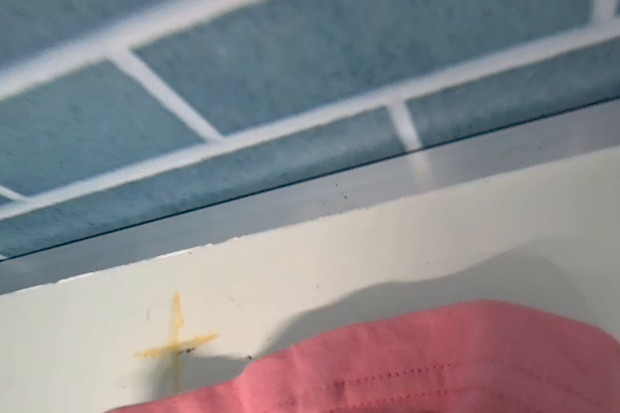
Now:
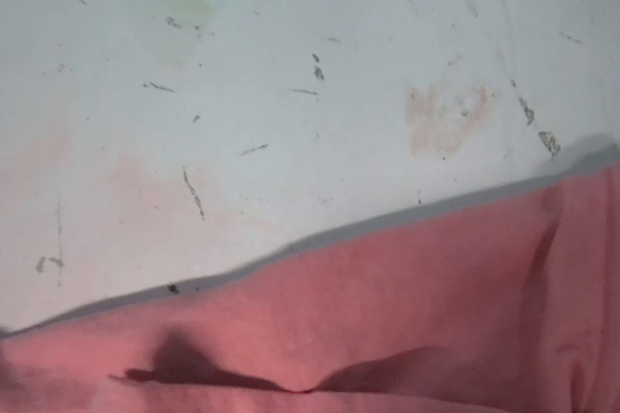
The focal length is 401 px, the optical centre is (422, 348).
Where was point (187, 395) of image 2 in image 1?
moved
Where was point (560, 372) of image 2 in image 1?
moved
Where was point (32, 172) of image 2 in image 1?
out of view
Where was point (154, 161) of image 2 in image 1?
out of view
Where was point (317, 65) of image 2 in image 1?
out of view
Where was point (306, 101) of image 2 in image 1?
out of view
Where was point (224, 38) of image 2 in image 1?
out of view
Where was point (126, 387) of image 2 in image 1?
moved
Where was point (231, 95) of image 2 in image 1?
out of view
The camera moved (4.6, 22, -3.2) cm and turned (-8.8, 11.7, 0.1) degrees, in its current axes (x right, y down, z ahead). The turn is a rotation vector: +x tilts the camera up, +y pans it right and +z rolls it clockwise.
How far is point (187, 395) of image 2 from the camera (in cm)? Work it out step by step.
Same point in image 1: it moved, so can't triangulate
Estimated depth ≈ 11.6 cm
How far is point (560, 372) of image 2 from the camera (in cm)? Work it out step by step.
Same point in image 1: it moved, so can't triangulate
Estimated depth ≈ 11.1 cm
